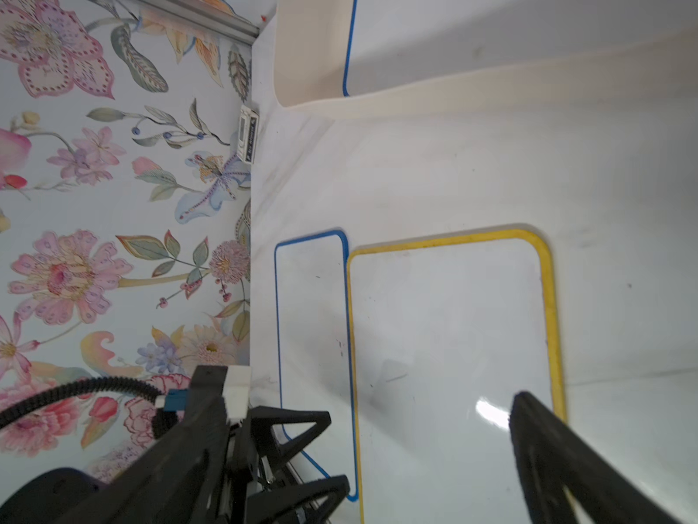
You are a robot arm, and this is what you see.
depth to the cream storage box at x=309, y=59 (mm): 362
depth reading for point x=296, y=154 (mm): 486
